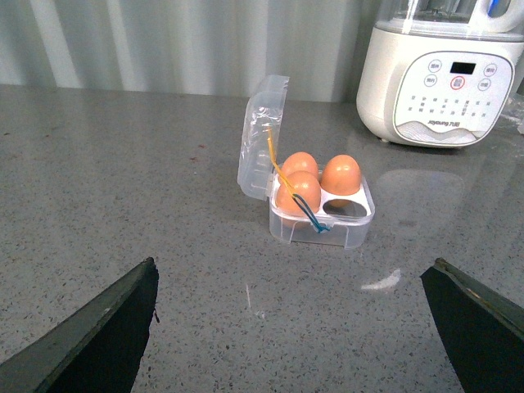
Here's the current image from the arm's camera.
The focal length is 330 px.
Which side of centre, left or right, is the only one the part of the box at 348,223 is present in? right
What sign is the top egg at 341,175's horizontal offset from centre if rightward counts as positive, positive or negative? positive
